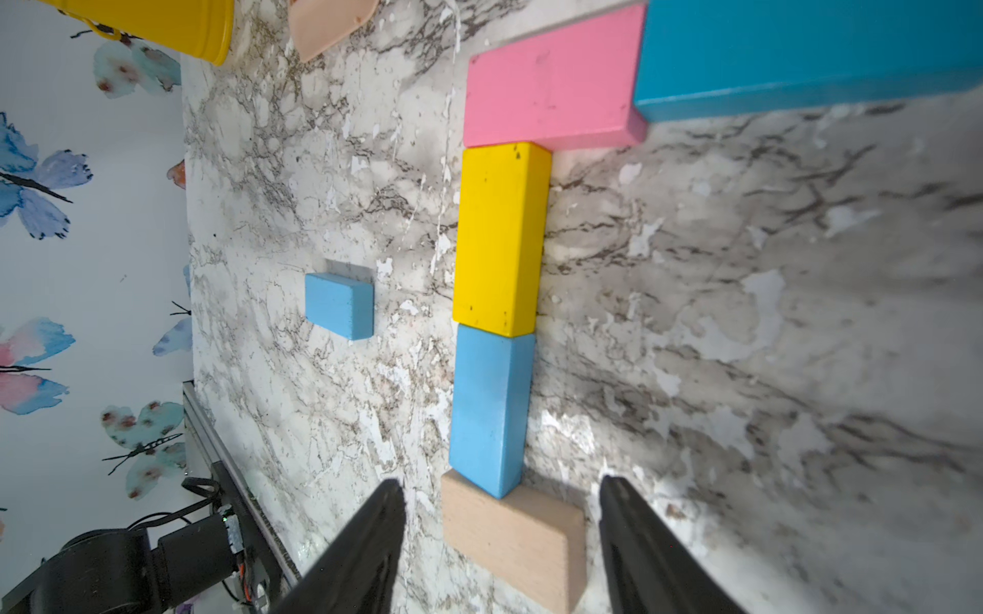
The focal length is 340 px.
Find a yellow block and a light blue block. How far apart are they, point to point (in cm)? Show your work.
Yellow block: at (507, 171), depth ≈ 11.4 cm
Light blue block: at (493, 365), depth ≈ 12.5 cm
Difference across the image ≈ 6.2 cm
Depth difference = 12.5 - 11.4 = 1.1 cm
Straight-line distance = √(difference across the image² + depth difference²) = √(6.2² + 1.1²) = 6.3 cm
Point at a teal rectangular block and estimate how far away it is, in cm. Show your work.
Pixel: (339, 299)
Edge pixels: (339, 276), (339, 334)
Span in pixels = 334 - 276 = 58 px
Real span ≈ 3.1 cm
Depth = focal length × real span / span in pixels = 340 × 3.1 / 58 = 18.2 cm
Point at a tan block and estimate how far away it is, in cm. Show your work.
Pixel: (520, 533)
Edge pixels: (441, 485), (585, 572)
Span in pixels = √((585 - 441)² + (572 - 485)²) = 168 px
Real span ≈ 6.2 cm
Depth = focal length × real span / span in pixels = 340 × 6.2 / 168 = 12.5 cm
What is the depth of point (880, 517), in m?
0.076
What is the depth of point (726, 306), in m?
0.092
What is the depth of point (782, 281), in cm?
8.4
